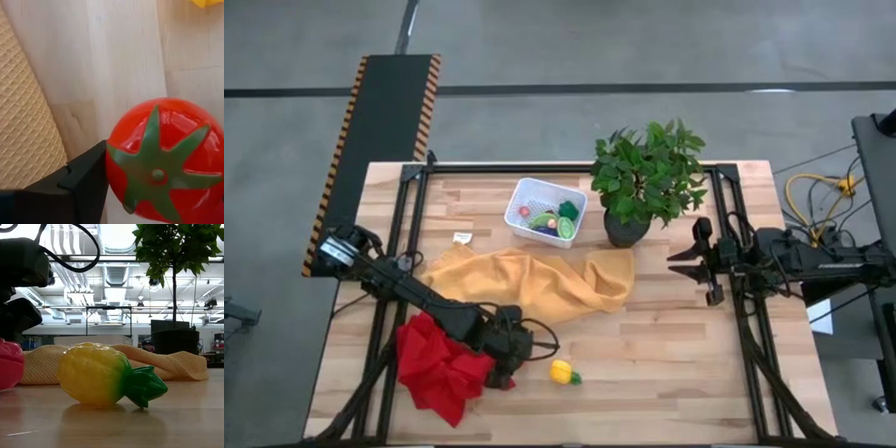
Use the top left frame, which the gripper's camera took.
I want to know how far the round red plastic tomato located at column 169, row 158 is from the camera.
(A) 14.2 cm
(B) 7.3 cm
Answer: B
